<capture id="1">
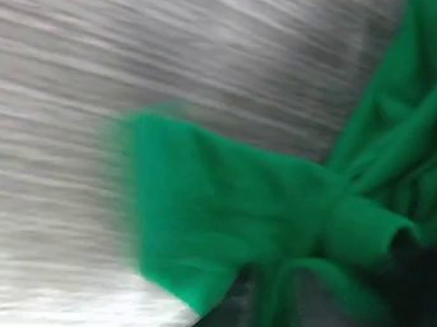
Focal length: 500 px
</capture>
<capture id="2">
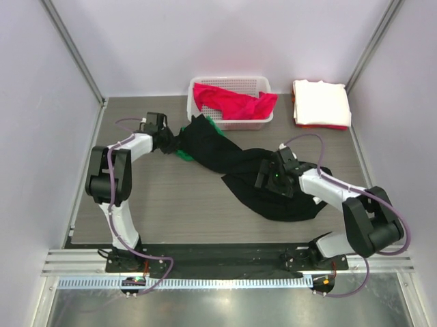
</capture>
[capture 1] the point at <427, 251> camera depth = 13.9 centimeters.
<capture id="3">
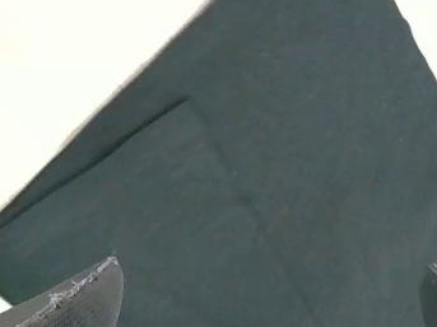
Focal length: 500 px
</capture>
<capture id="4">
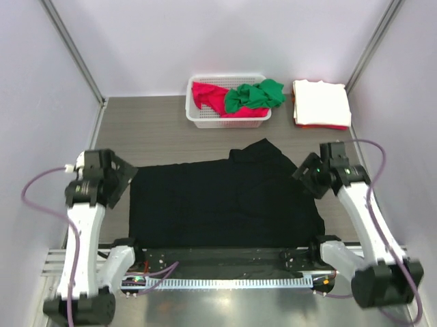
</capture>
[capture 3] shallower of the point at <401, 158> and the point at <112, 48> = The point at <112, 48>.
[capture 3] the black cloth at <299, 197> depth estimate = 36.6 centimeters.
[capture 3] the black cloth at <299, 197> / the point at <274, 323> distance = 10.2 centimeters.
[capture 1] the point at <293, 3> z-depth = 14.7 centimeters.
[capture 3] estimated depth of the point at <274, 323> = 38.0 centimeters.
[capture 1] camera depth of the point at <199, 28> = 13.9 centimeters.
